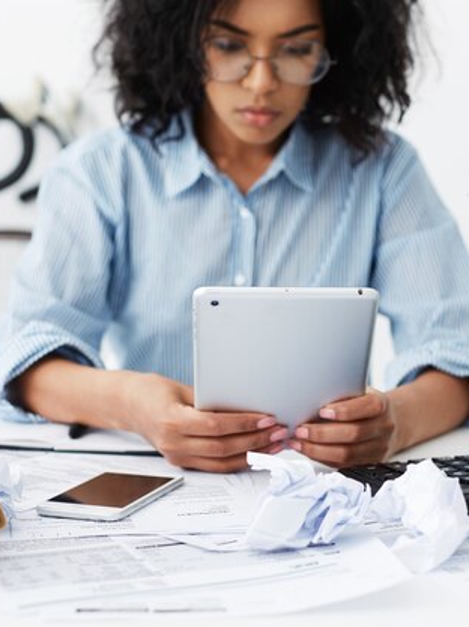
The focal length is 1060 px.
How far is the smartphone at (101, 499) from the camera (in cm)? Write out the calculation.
Edge pixels: (37, 511), (183, 478)
Actual span across the view ≈ 11.0 cm
Span in the image = √((183 - 37)² + (511 - 478)²) = 150 px
Distance from the camera = focal length × actual span / span in the image = 1060 × 11.0 / 150 = 77.7 cm
